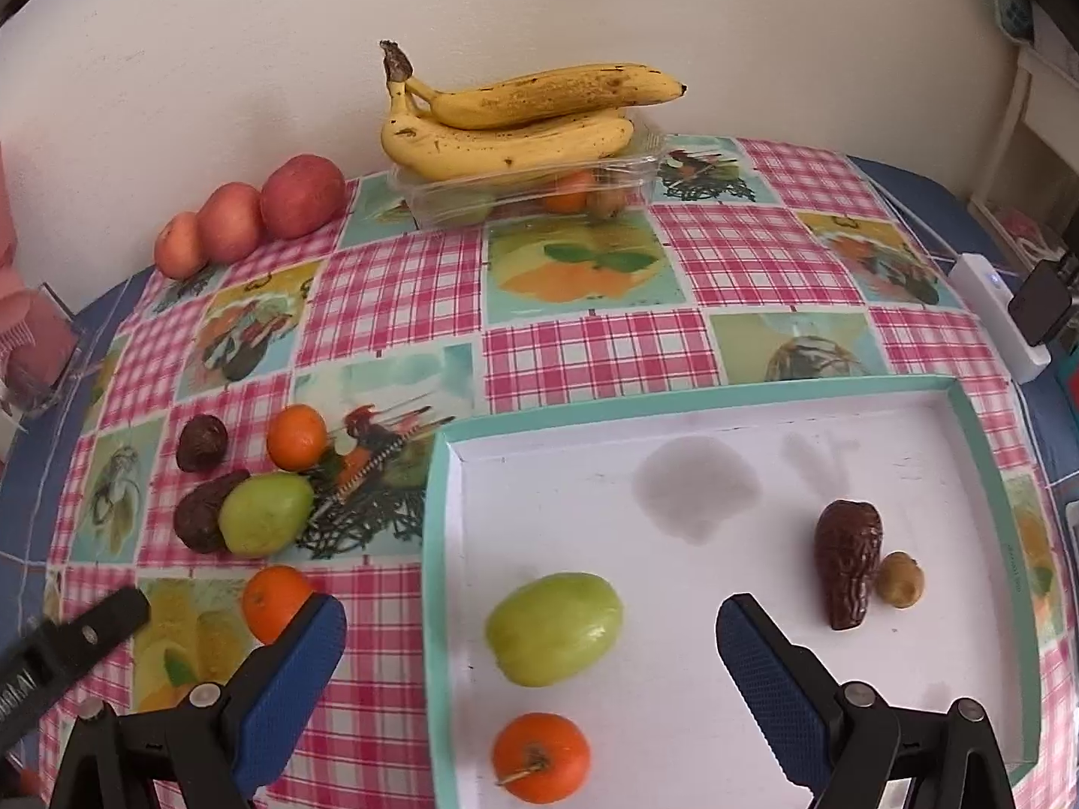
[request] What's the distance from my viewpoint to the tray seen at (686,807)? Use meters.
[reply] Its depth is about 0.136 m.
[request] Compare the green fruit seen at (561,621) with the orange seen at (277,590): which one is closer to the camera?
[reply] Looks like the green fruit.
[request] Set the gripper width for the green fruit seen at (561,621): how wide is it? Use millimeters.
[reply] My estimate is 46 mm.
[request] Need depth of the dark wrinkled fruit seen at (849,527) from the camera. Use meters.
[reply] Roughly 0.148 m from the viewpoint.
